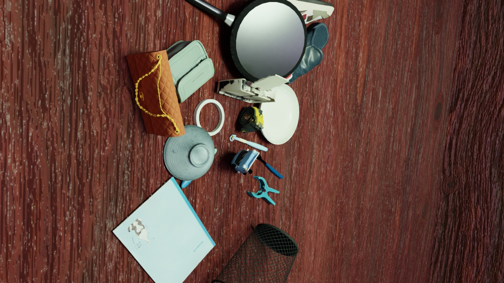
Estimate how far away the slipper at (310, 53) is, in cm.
113.1
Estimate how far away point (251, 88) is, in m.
0.895
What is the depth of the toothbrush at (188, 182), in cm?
91.1
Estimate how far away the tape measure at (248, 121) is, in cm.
98.5
